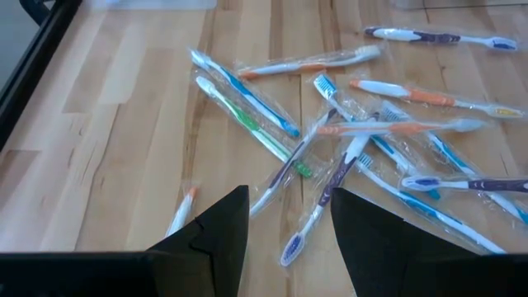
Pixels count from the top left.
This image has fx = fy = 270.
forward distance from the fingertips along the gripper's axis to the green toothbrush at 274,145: 18.2 centimetres
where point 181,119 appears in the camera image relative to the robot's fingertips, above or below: above
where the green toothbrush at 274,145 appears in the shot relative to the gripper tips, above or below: above
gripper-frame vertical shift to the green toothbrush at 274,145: down by 3.9 centimetres
